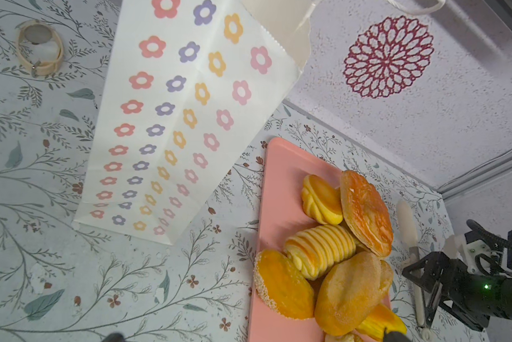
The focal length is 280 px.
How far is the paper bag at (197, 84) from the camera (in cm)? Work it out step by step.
Real size ≈ 9.7 cm
Edge pixels: (109, 67), (280, 101)
Size in pixels = √((280 - 109)² + (101 - 67)²) = 174 px
Distance from the camera = focal length × real size / size in pixels = 280 × 9.7 / 174 = 15.6 cm
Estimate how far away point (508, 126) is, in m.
0.676
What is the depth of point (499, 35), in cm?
52.1
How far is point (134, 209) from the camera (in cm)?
29.8
